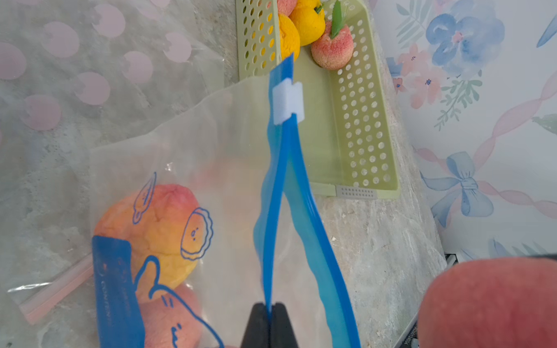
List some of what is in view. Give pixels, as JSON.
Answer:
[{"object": "bag", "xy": [200, 145]}]

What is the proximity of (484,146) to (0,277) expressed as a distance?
0.762 metres

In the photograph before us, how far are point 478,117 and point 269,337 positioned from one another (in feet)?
2.289

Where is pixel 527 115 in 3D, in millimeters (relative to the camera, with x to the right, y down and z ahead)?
(487, -110, 552)

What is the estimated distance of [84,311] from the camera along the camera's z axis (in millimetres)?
194

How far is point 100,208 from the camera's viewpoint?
0.208 metres

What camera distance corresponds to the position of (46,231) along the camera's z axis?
186 millimetres

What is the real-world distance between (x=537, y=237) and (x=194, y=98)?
0.698 meters

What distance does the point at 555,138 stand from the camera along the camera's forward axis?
20.92 inches

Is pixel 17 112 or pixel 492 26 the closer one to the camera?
pixel 17 112

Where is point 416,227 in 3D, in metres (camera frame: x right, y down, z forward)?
(0.279, 0.100, 0.577)

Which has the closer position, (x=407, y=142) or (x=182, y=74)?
(x=182, y=74)

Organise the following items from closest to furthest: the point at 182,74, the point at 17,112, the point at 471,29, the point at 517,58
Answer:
the point at 17,112 < the point at 182,74 < the point at 517,58 < the point at 471,29

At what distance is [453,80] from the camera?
623 millimetres

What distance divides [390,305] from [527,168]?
39.5 centimetres

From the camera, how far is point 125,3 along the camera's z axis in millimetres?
247

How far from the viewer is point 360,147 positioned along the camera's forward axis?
1.374ft

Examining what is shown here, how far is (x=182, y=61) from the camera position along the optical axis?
258mm
